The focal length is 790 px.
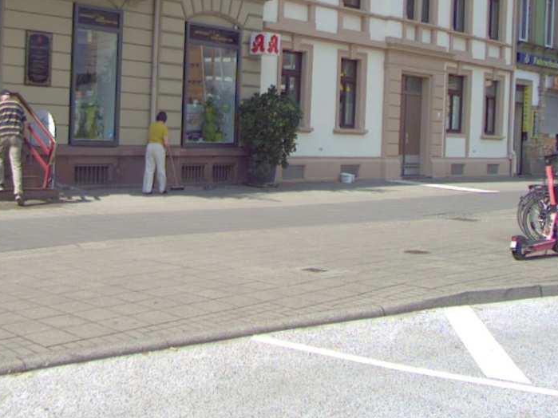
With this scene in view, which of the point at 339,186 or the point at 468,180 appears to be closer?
the point at 339,186

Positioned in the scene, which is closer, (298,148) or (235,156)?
(235,156)

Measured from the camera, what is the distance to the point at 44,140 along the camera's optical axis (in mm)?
14084

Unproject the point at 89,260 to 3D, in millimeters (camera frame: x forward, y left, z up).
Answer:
(7811, 1894, -505)

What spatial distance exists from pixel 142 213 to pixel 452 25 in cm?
1710

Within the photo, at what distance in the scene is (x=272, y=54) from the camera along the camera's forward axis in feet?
64.8

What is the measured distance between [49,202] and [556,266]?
7624mm

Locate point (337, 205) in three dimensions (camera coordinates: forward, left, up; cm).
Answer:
(1587, -109, 8)

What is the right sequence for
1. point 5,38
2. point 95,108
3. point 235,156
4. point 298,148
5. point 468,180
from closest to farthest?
1. point 5,38
2. point 95,108
3. point 235,156
4. point 298,148
5. point 468,180

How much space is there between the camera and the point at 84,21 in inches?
592

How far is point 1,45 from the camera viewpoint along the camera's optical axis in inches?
544

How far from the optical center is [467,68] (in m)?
27.5

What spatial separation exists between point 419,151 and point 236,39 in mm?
9410

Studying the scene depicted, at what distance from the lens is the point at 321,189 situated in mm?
18632

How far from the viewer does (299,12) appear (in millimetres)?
20612

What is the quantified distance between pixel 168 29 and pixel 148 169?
3223 mm

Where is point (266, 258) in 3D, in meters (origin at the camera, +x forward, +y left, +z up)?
(8.40, 0.16, -0.48)

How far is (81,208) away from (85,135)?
3878mm

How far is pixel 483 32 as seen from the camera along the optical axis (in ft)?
91.5

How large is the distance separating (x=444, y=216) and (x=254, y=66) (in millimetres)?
6080

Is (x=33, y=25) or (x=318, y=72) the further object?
(x=318, y=72)

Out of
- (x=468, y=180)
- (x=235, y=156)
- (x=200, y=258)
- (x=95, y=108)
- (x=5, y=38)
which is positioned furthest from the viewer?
(x=468, y=180)

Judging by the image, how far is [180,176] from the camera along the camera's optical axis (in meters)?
17.5
